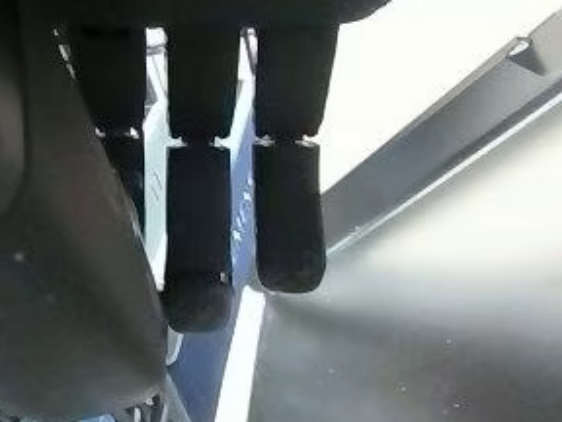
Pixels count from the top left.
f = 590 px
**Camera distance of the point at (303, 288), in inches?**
Depth: 5.4 inches.

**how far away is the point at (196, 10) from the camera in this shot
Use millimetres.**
Approximately 82 millimetres.

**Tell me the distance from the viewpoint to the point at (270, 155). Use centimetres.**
Somewhere near 14.2 centimetres.

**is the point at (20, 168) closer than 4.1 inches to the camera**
Yes.

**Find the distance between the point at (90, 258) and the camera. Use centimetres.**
Looks like 6.4 centimetres.

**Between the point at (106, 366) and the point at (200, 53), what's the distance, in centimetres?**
The distance is about 7.1 centimetres.

